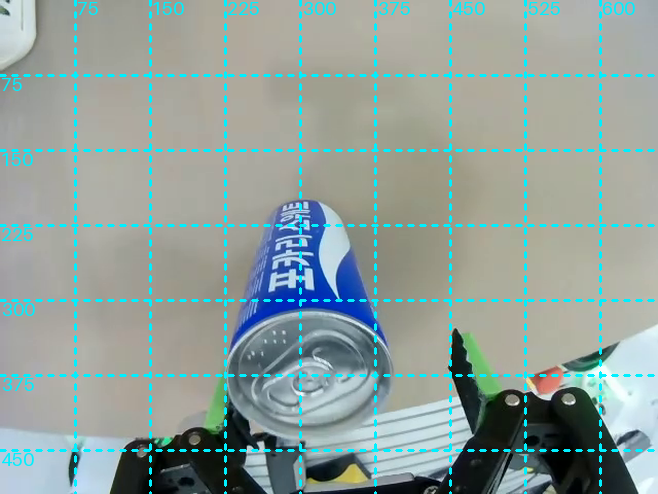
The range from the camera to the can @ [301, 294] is 11.2 cm.
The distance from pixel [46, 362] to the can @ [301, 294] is 29.7 cm.
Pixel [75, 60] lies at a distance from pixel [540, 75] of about 30.7 cm.
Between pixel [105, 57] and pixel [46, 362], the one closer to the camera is pixel [105, 57].
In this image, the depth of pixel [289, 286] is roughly 11.8 cm.
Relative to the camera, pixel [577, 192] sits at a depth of 23.4 cm.
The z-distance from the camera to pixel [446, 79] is 20.2 cm.
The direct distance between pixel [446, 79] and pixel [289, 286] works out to 16.7 cm.
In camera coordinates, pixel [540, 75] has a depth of 20.2 cm.
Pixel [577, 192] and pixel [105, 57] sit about 33.9 cm from each other.
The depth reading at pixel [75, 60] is 17.7 cm.
